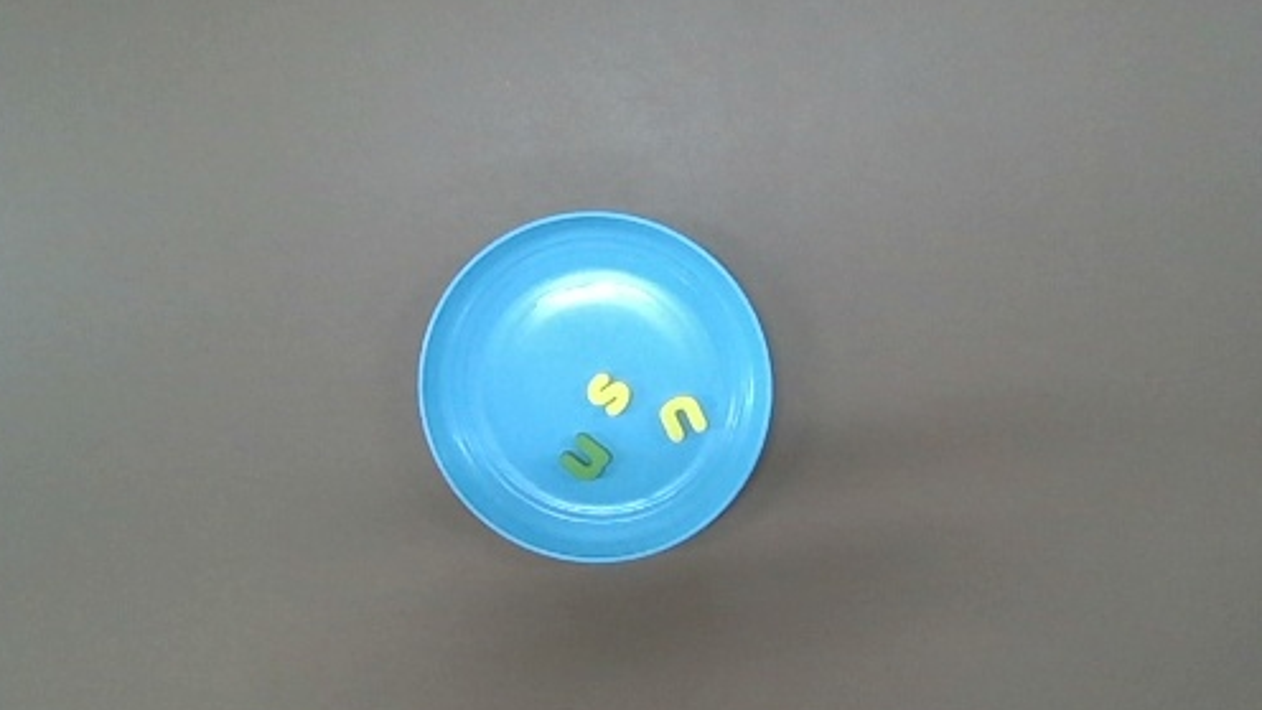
Query: I'd like to know the width of the blue plate.
Result: Around 198 millimeters, I'd say.
